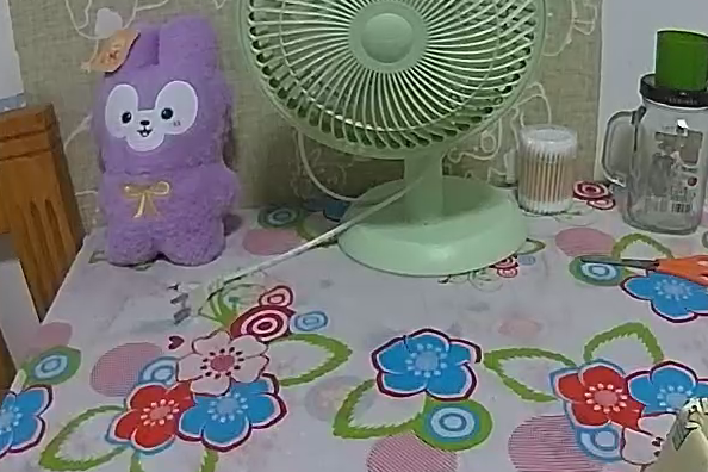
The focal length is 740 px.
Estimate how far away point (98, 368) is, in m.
0.513
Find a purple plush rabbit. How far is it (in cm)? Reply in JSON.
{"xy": [159, 119], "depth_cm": 60.0}
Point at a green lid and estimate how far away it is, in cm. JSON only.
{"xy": [682, 55], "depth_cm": 60.2}
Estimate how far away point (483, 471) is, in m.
0.429
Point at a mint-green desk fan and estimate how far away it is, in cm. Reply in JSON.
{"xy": [391, 1], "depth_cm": 45.8}
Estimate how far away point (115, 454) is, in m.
0.437
